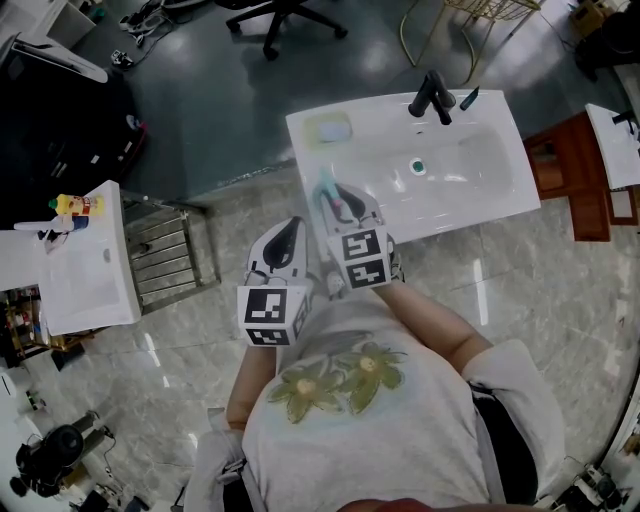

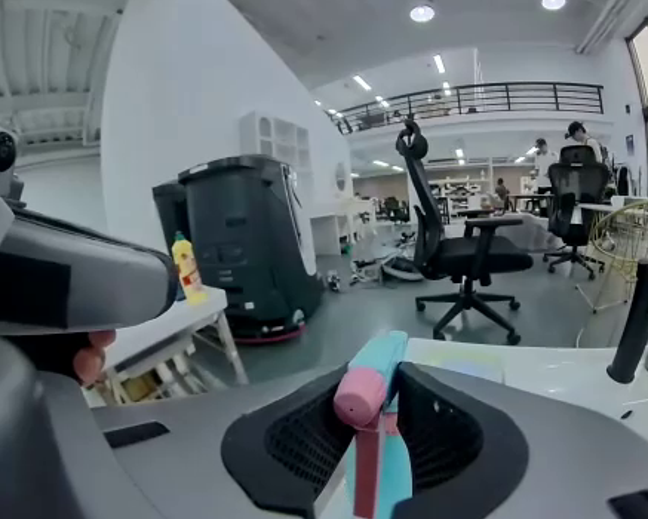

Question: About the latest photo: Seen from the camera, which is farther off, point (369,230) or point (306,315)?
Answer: point (369,230)

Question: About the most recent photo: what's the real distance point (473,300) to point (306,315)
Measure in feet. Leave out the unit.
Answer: 3.2

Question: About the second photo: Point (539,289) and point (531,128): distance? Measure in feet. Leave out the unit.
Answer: 15.1

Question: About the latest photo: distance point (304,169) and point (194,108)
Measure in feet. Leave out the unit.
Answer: 4.9

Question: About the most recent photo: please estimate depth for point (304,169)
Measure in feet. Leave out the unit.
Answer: 9.5

